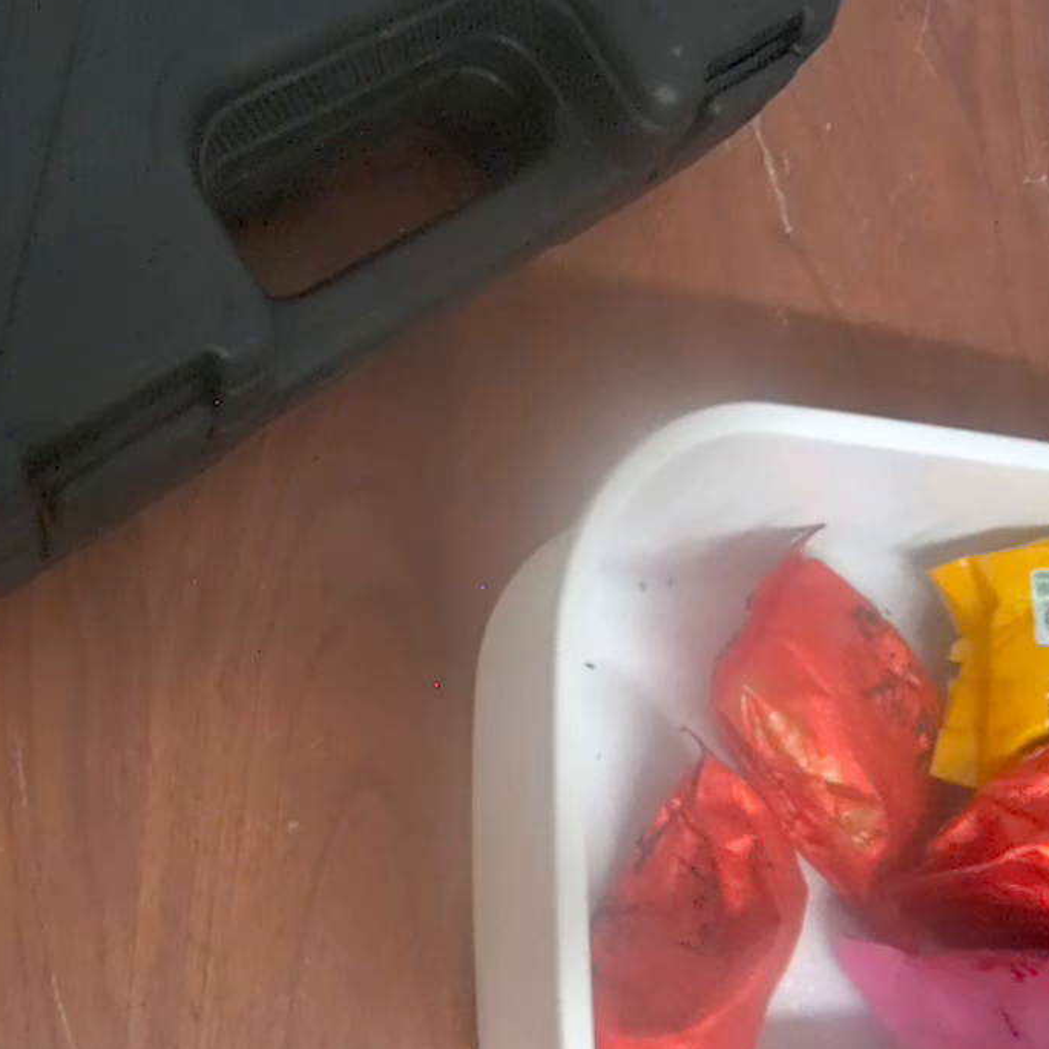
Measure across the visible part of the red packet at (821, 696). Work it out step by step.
Real span ≈ 7.1 cm
Endpoints: (756, 593), (916, 845)
Span in pixels = √((916 − 756)² + (845 − 593)²) = 299 px
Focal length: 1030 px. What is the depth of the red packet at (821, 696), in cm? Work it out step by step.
Distance = focal length × real span ÷ span in pixels = 1030 × 7.1 ÷ 299 = 24.5 cm
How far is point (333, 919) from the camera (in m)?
0.22
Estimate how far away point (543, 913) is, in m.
0.18
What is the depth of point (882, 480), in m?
0.23
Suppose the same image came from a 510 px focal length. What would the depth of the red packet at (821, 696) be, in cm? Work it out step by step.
Distance = focal length × real span ÷ span in pixels = 510 × 7.1 ÷ 299 = 12.1 cm
